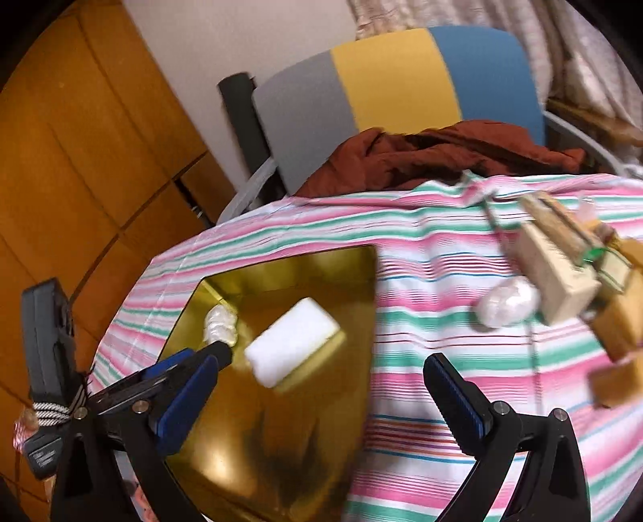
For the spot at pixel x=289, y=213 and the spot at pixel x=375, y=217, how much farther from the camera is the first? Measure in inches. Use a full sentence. Relative to the spot at pixel x=375, y=217, the spot at pixel x=289, y=213 is further back by 4.3 inches.
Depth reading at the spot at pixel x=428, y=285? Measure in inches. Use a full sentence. The picture puts the spot at pixel x=428, y=285 at a depth of 9.7 inches.
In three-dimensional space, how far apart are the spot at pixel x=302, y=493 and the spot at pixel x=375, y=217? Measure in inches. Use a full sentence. The spot at pixel x=375, y=217 lies at a distance from the spot at pixel x=302, y=493 of about 13.9 inches.
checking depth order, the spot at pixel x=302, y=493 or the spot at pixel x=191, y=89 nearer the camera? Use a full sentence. Between the spot at pixel x=302, y=493 and the spot at pixel x=191, y=89, the one more in the foreground is the spot at pixel x=302, y=493.
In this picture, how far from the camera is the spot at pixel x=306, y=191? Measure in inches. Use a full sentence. The picture puts the spot at pixel x=306, y=191 at a depth of 21.1 inches.
